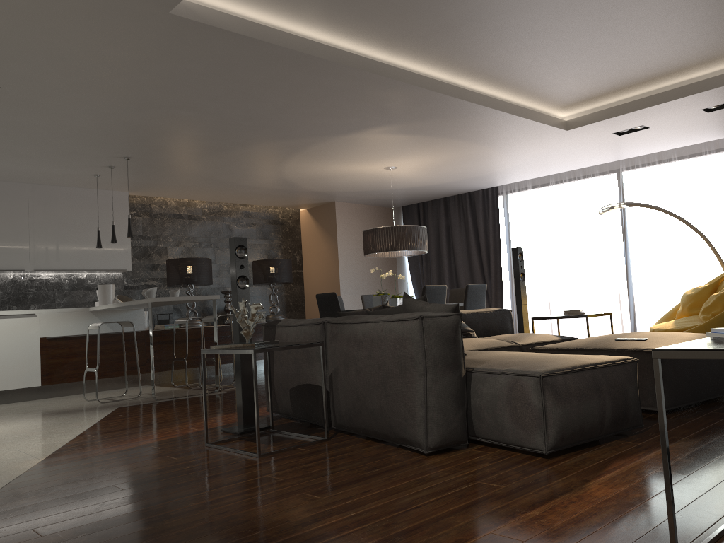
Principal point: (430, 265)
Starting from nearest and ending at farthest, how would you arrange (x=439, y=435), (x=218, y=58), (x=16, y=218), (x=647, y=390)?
(x=439, y=435) → (x=647, y=390) → (x=218, y=58) → (x=16, y=218)

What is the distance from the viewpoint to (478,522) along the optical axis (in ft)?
6.66

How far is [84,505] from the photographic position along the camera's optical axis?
2546mm

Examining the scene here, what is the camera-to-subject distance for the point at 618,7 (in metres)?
4.29

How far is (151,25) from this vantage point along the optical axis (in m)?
3.71

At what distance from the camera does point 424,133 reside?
250 inches

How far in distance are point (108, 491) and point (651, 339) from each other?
3.11 metres

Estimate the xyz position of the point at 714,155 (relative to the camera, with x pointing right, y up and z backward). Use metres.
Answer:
(3.63, 1.41, -7.95)

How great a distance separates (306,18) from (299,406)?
8.46ft

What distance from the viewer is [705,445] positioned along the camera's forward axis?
9.31ft

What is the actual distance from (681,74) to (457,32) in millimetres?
2413

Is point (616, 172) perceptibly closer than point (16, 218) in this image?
No

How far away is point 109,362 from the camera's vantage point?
743 cm

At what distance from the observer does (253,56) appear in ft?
13.9

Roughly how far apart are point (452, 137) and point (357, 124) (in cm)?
114

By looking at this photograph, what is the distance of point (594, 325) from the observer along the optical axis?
29.3ft

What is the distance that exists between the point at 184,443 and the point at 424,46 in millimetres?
3234

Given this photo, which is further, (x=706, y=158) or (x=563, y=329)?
(x=563, y=329)

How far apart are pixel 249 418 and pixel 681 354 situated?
3.19 metres

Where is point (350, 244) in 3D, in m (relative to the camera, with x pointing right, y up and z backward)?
(-1.28, 0.32, -9.94)

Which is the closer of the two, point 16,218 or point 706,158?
point 16,218

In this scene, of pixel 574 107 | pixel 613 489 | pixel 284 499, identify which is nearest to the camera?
pixel 613 489

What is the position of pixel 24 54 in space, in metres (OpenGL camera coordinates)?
(-2.59, 1.35, -3.96)
